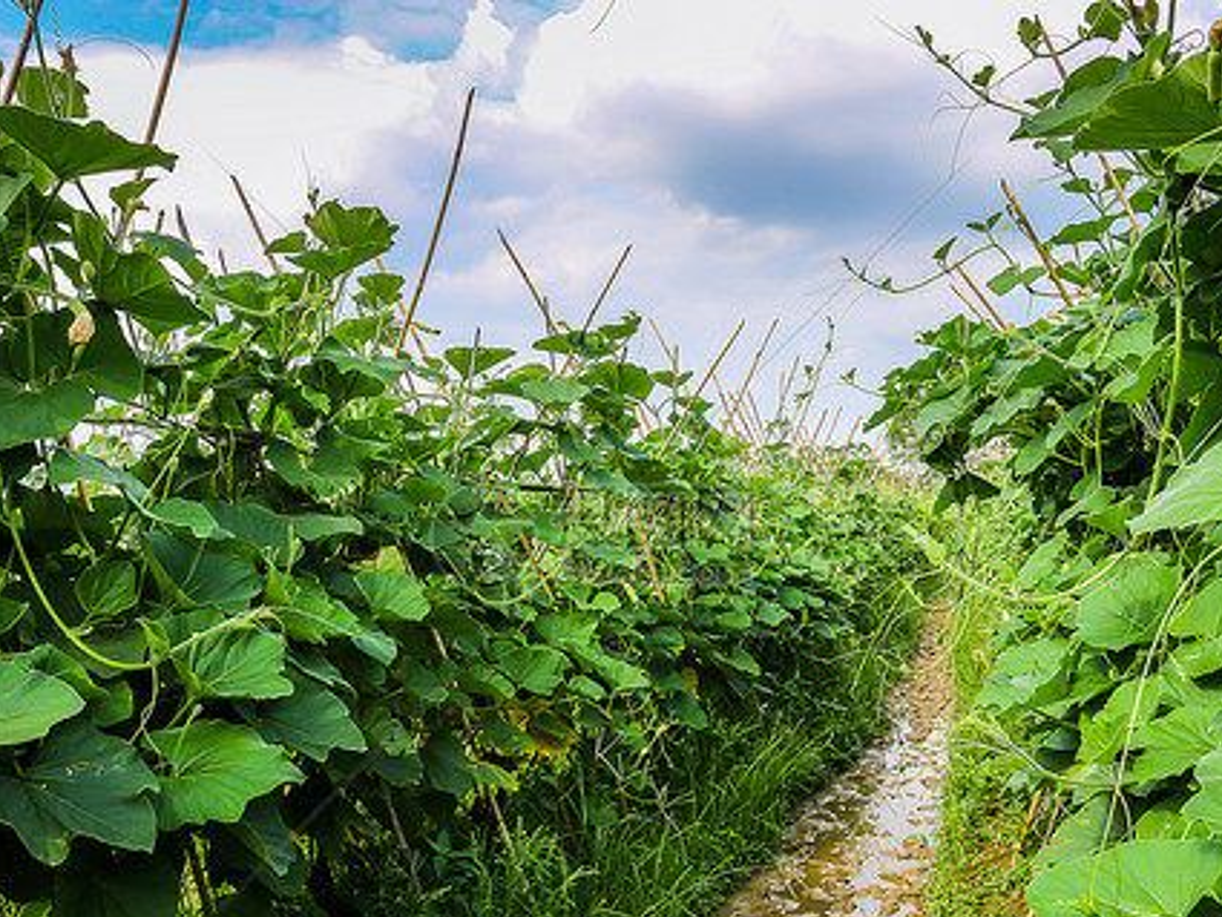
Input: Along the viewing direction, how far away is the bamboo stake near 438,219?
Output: The camera is 228.8cm from the bamboo stake near 438,219.
